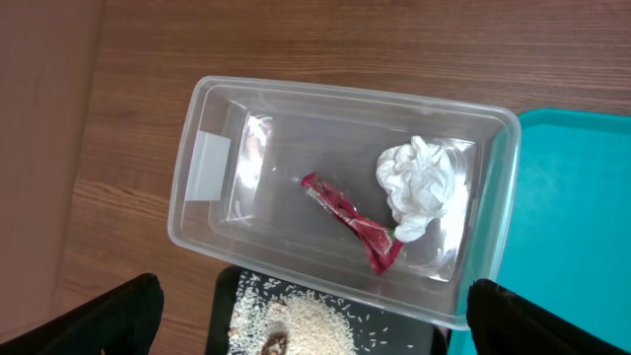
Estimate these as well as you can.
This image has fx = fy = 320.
The distance separating the red wrapper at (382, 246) from the fingertips is 27.2 cm.
